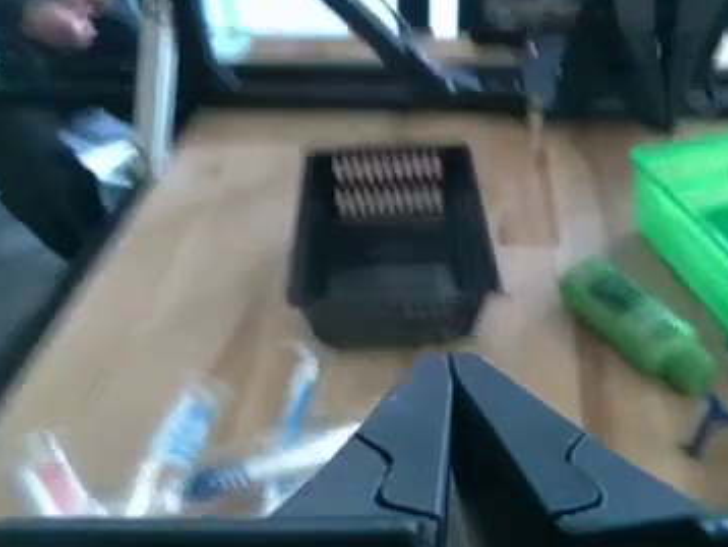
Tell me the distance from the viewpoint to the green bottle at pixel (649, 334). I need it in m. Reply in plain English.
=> I'd estimate 0.352 metres.
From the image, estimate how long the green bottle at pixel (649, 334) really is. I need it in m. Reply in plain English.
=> My estimate is 0.098 metres.
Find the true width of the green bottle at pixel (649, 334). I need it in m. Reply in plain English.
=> About 0.036 metres.
